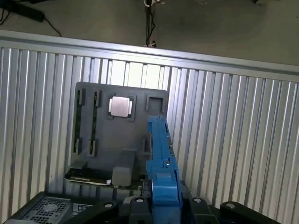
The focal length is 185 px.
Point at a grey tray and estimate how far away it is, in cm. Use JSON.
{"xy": [100, 135], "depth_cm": 40.9}
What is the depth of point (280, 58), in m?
1.275
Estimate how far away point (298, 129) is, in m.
0.434
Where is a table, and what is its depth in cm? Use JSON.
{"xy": [233, 130], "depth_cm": 42.8}
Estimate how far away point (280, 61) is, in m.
1.275
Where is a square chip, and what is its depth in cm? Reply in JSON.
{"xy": [120, 106], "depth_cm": 39.4}
